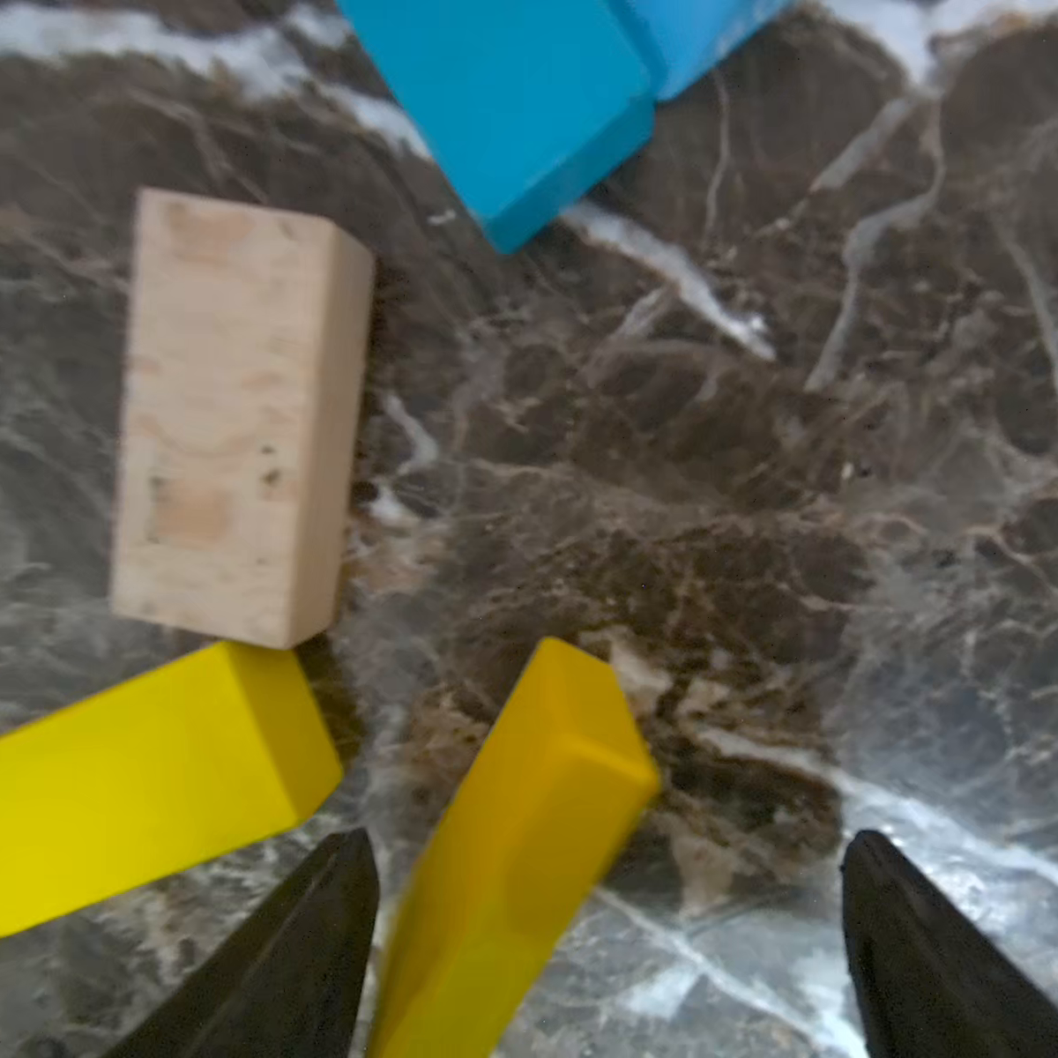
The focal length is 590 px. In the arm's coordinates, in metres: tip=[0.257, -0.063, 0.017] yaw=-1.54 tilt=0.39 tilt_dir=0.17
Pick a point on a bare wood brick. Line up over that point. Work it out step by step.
Bare wood brick: pixel (228, 413)
Where the gripper would land: (601, 862)
Offset right in the image ≈ -0.054 m
Offset up in the image ≈ 0.067 m
Image right, in the arm's axes = (cos(yaw), sin(yaw)) = (cos(-1.54), sin(-1.54)) = (0.031, -1.000)
Image up, in the arm's axes = (-sin(yaw), cos(yaw)) = (1.000, 0.031)
Move = offset right * image right + offset up * image up = -0.054 * (0.031, -1.000) + 0.067 * (1.000, 0.031) = (0.065, 0.056) m
New position = tip + move = (0.257, -0.063) + (0.065, 0.056) = (0.322, -0.007) m
Distance to move = sqrt(0.065^2 + 0.056^2) = 0.086 m
Lined up before moving (within 0.02 m)? 0.086 >= 0.02, so no
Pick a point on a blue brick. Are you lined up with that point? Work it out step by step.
Blue brick: pixel (512, 100)
Where the gripper would land: (601, 862)
Offset right in the image ≈ -0.011 m
Offset up in the image ≈ 0.104 m
Image right, in the arm's axes = (cos(yaw), sin(yaw)) = (cos(-1.54), sin(-1.54)) = (0.031, -1.000)
Image up, in the arm's axes = (-sin(yaw), cos(yaw)) = (1.000, 0.031)
Move = offset right * image right + offset up * image up = -0.011 * (0.031, -1.000) + 0.104 * (1.000, 0.031) = (0.104, 0.014) m
New position = tip + move = (0.257, -0.063) + (0.104, 0.014) = (0.361, -0.049) m
Distance to move = sqrt(0.104^2 + 0.014^2) = 0.105 m
Lined up (within 0.02 m)? 0.105 >= 0.02, so no
